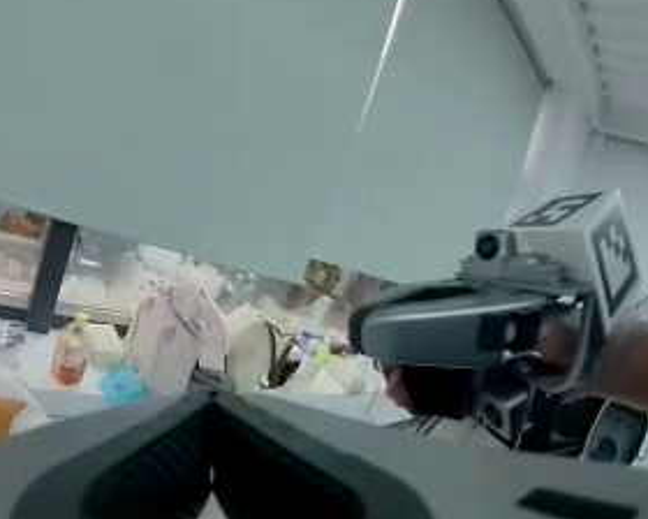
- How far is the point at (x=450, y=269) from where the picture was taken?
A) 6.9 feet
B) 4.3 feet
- A)
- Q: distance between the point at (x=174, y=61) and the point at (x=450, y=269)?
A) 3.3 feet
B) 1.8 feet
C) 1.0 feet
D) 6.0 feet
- D)
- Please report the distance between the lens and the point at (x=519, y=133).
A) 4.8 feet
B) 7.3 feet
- B)
